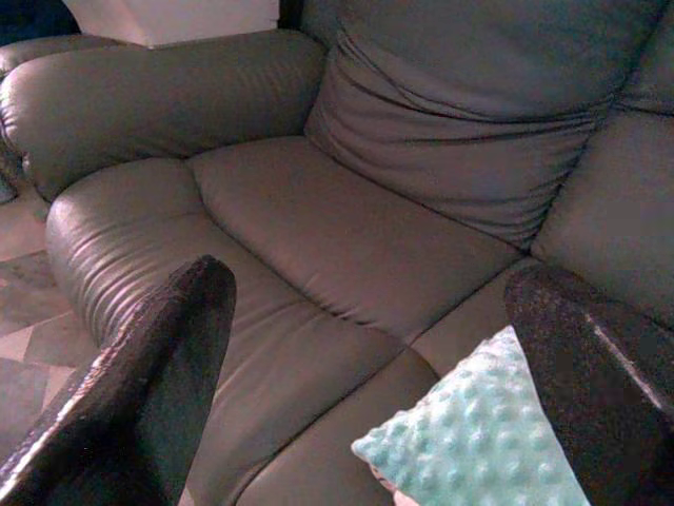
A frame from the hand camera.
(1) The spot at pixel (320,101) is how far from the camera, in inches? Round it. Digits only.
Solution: 34
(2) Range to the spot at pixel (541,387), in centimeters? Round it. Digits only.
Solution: 9
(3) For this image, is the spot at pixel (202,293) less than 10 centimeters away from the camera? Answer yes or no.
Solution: Yes.
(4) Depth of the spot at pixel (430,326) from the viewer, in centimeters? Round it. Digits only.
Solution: 52
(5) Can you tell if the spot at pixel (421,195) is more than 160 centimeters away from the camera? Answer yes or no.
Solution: No.
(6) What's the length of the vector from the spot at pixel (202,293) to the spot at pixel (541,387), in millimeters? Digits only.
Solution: 71
